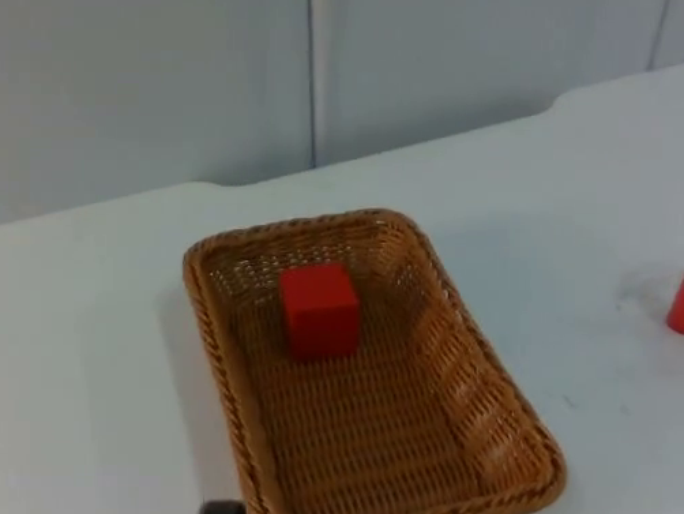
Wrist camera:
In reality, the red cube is 2 inches wide.
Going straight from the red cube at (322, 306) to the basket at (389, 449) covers 4 inches.
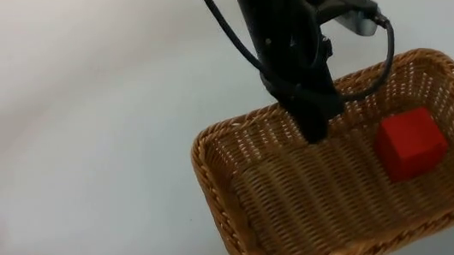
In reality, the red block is 3 inches wide.
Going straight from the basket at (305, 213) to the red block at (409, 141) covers 5 inches.
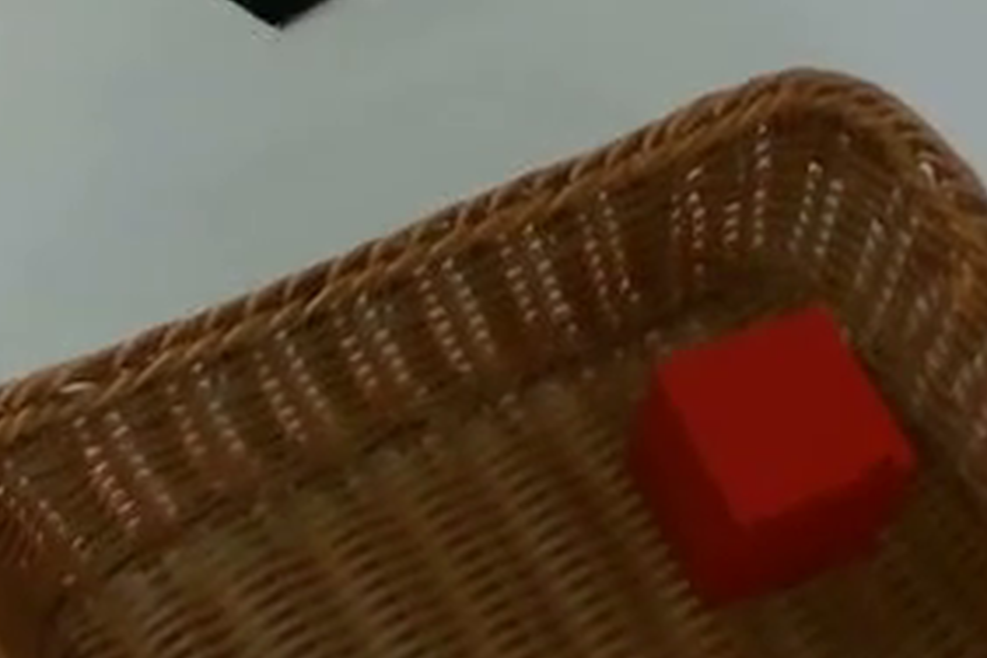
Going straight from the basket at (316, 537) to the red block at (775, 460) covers 5 inches.
